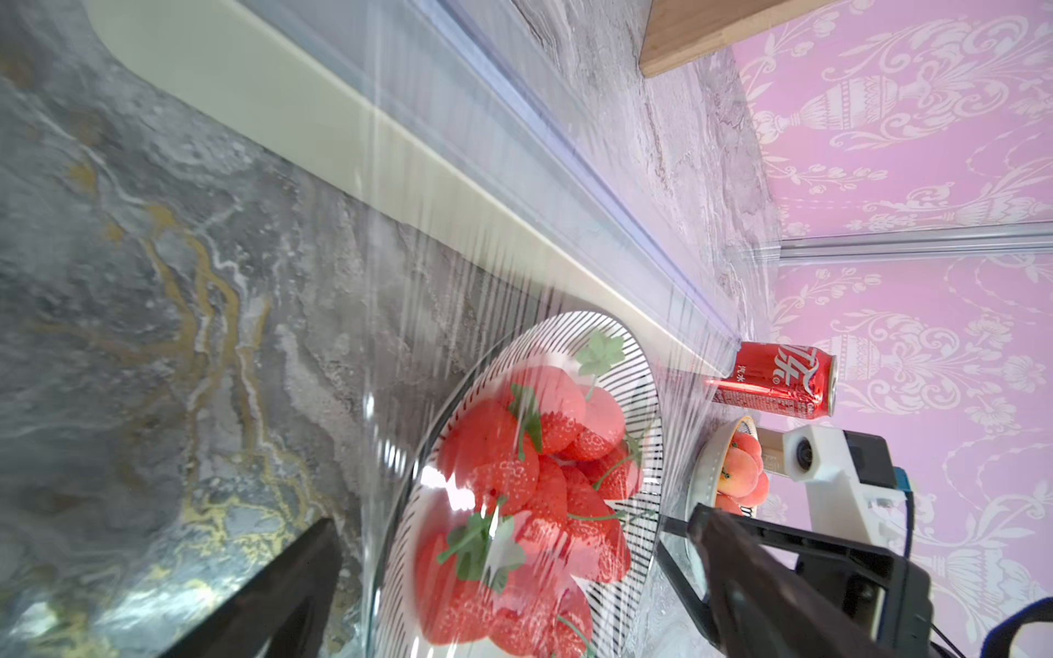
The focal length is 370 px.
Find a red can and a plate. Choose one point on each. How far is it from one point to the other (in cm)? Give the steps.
Red can: pixel (784, 378), depth ≈ 34.8 cm
Plate: pixel (550, 344), depth ≈ 17.9 cm
Gap across the image ≈ 23.7 cm
Depth gap = 34.8 - 17.9 = 16.9 cm
Distance = √(gap across the image² + depth gap²) = √(23.7² + 16.9²) = 29.1 cm
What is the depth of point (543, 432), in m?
0.16
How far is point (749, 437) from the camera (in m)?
0.43
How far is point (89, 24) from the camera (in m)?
0.09
